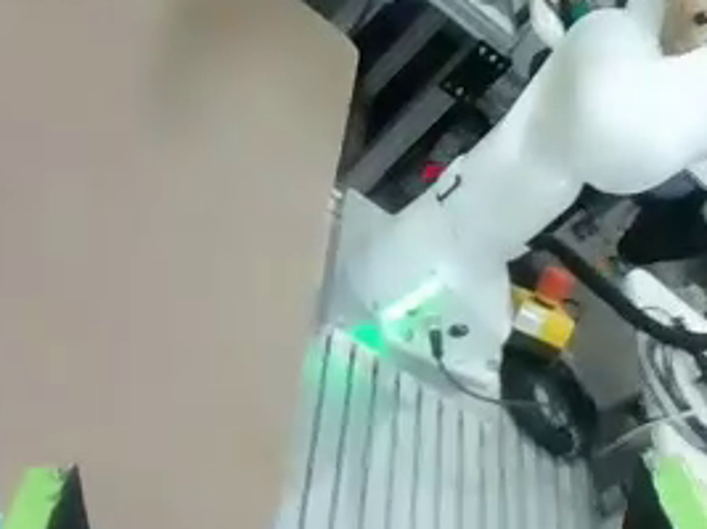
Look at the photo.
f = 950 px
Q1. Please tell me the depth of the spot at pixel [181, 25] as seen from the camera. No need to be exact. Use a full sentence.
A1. Relative to the camera, the spot at pixel [181, 25] sits at a depth of 0.86 m.

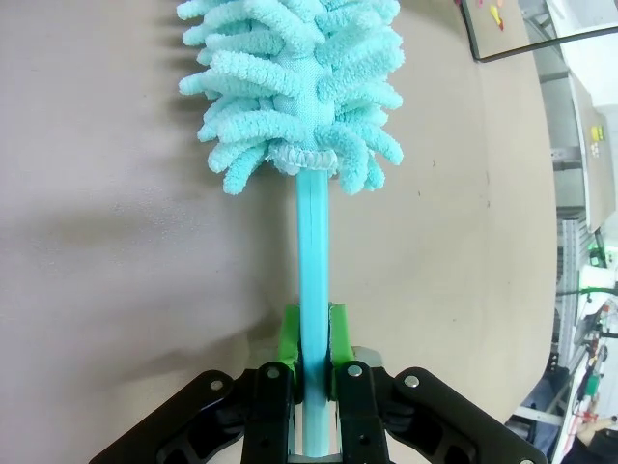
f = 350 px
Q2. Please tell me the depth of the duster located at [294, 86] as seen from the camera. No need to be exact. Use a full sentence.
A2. Relative to the camera, the duster located at [294, 86] sits at a depth of 0.10 m.

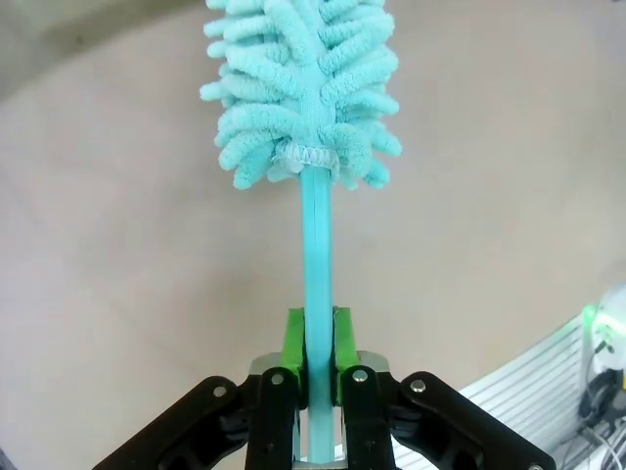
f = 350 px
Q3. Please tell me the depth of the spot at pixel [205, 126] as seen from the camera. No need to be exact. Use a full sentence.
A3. Relative to the camera, the spot at pixel [205, 126] sits at a depth of 0.24 m.

